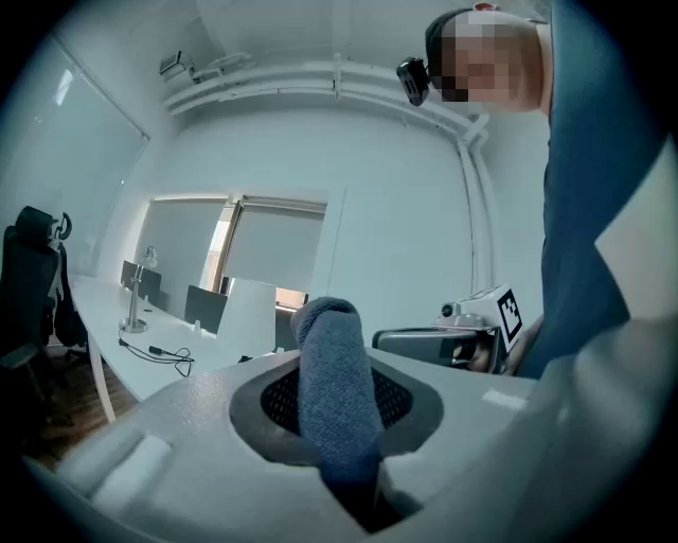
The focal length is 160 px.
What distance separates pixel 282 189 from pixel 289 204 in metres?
0.136

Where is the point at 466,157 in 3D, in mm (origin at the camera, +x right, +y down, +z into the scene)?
(1125, -982, 997)

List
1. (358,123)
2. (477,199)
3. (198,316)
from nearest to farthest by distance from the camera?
(198,316) → (477,199) → (358,123)

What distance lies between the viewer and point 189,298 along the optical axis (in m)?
0.796

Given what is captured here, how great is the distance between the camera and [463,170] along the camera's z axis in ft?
3.379

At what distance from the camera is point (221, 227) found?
3.750 ft

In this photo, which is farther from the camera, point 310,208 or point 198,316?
point 310,208

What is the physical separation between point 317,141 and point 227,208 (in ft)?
3.015

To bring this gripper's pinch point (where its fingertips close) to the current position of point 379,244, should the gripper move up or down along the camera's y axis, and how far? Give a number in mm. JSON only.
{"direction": "up", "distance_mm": 203}

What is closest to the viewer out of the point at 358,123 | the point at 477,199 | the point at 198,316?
the point at 198,316

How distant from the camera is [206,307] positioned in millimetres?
792

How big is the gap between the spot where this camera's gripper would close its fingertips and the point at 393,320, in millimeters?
848

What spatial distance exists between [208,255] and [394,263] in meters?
1.354

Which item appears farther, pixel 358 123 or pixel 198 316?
pixel 358 123

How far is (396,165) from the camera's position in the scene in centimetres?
100.2

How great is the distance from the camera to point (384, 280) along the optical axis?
0.893 meters

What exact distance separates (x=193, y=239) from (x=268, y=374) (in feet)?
5.175

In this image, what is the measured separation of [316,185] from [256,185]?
16.73 inches

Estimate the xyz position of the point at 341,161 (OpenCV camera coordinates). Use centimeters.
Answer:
(2.8, -75.7, 99.6)

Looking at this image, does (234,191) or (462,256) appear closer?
(462,256)

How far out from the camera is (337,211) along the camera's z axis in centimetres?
94.4

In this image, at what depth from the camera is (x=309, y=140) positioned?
40.49 inches

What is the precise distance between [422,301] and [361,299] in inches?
14.56

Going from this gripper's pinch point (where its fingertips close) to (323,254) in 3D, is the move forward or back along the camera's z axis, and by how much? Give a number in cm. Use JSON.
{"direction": "forward", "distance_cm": 79.9}

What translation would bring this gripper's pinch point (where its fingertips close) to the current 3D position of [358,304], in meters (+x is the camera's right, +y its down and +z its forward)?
(0.108, 0.142, 0.763)

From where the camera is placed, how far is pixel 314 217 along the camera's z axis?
112.5 centimetres

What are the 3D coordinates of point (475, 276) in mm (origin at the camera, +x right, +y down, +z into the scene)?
(922, 43, 881)
